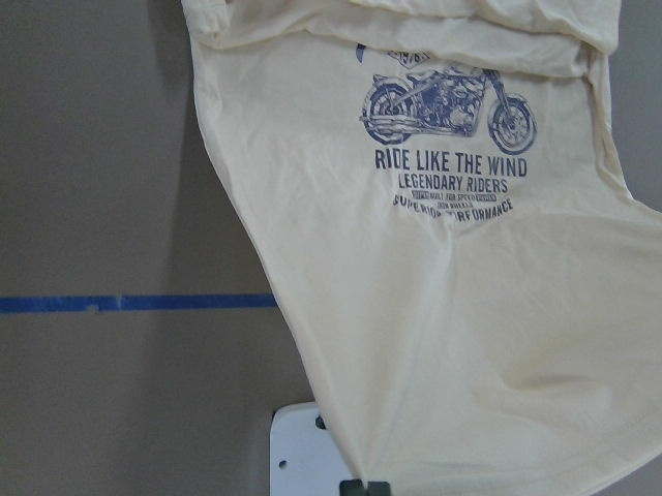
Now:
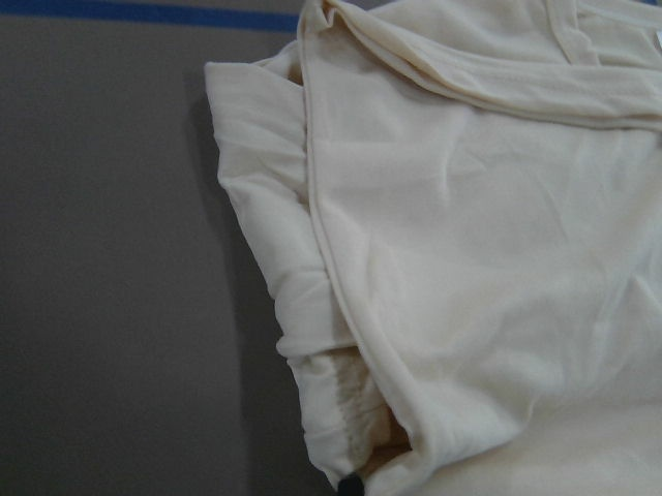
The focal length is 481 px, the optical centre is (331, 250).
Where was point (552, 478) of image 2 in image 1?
[302, 69]
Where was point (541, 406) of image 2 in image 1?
[302, 29]
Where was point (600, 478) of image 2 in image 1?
[329, 77]
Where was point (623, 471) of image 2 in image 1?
[343, 78]
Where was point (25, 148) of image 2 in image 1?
out of view
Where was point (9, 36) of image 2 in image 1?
out of view
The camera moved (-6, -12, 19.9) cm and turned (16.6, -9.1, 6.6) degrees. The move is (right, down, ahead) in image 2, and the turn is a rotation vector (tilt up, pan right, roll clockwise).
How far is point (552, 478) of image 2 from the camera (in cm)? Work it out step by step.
Match in image 1: (302, 69)
Lens distortion: small
Without the rotation = (302, 69) rotated by (-16.6, 9.1, -6.6) degrees = (367, 216)
Disparity in y = 216 - 478 = -262 px
Pixels from centre = 216 - 250 = -34 px
Depth = (focal length × move down - pixels from centre × move ahead) / disparity = (481 × (-12) - (-34) × 19.9) / (-262) = (-5772 - (-676.6)) / (-262) = -5095.4 / (-262) = 19.4 cm
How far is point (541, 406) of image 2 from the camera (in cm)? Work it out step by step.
Match in image 1: (302, 29)
Lens distortion: small
Without the rotation = (302, 29) rotated by (-16.6, 9.1, -6.6) degrees = (363, 182)
Disparity in y = 182 - 406 = -224 px
Pixels from centre = 182 - 250 = -68 px
Depth = (focal length × move down - pixels from centre × move ahead) / disparity = (481 × (-12) - (-68) × 19.9) / (-224) = (-5772 - (-1353.2)) / (-224) = -4418.8 / (-224) = 19.7 cm
